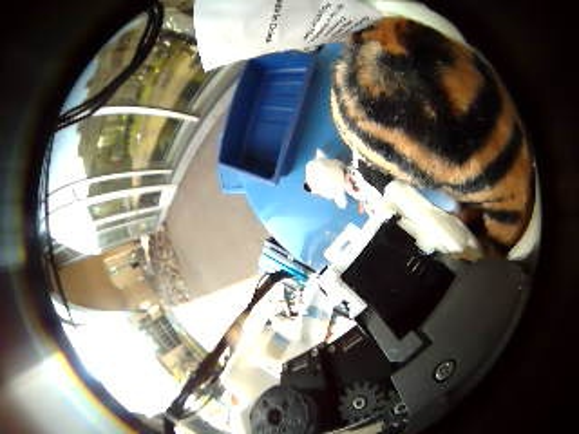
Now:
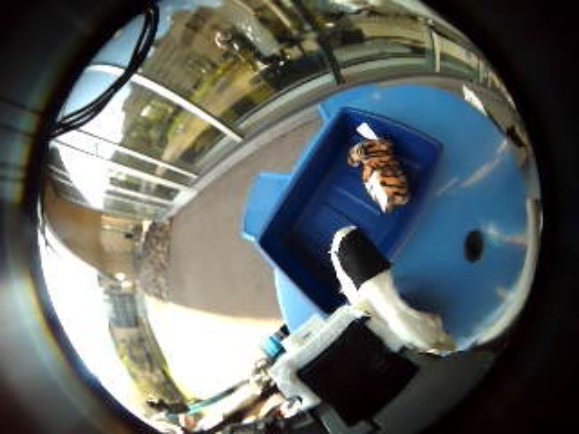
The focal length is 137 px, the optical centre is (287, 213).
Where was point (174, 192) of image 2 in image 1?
[157, 196]
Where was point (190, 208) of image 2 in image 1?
[177, 204]
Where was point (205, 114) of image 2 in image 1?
[159, 110]
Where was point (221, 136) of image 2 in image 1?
[179, 125]
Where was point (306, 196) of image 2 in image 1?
[244, 121]
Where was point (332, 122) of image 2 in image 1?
[243, 69]
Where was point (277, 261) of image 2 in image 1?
[234, 166]
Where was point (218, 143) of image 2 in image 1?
[178, 132]
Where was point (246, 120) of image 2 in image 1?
[197, 100]
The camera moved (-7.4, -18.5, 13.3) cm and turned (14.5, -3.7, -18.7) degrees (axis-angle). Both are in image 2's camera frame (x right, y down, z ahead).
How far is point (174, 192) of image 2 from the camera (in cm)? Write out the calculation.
Match in image 1: (157, 196)
Lens distortion: too large to triangulate
Depth ≈ 220.0 cm
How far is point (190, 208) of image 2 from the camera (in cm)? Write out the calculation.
Match in image 1: (177, 204)
Lens distortion: too large to triangulate
Depth ≈ 238.2 cm
